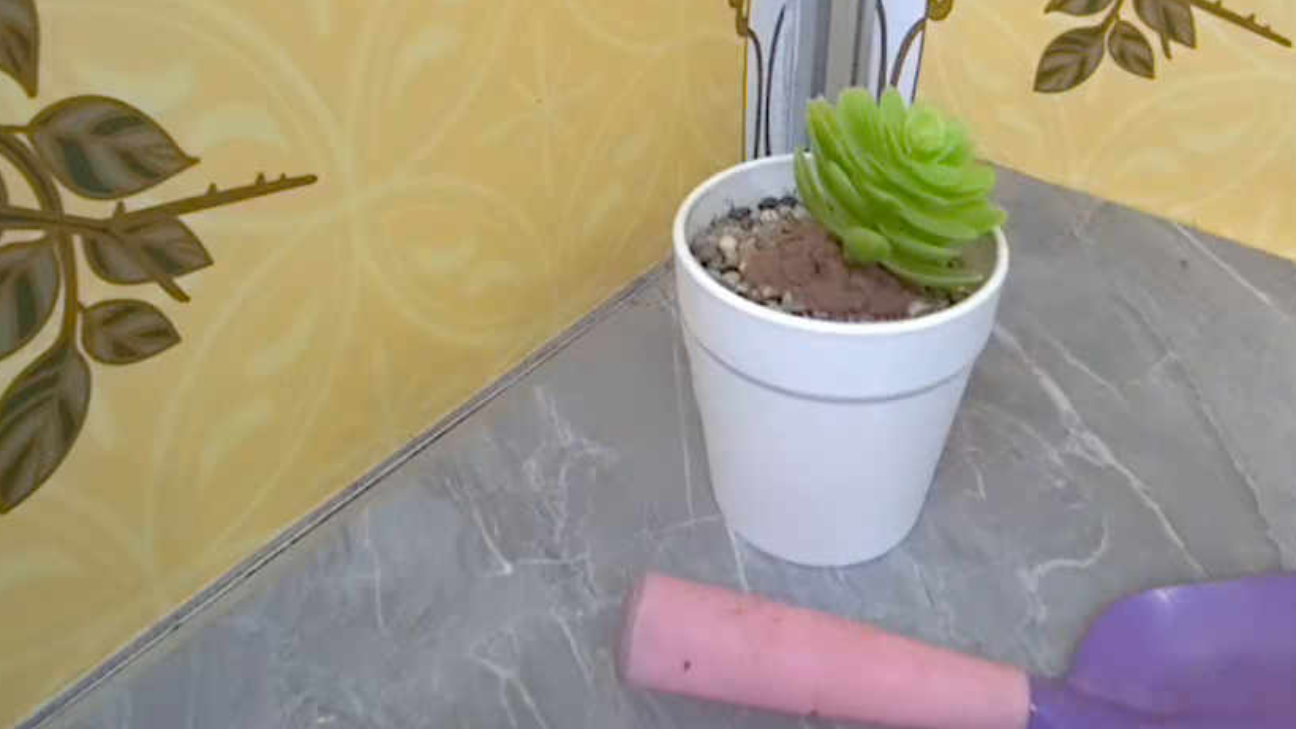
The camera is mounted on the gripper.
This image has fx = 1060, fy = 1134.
The estimate for the length of the small potted succulent seen at (846, 256) is 124 mm.
The estimated width of the small potted succulent seen at (846, 256) is 81 mm.
The pink handle seen at (719, 645) sits 252 mm from the camera.
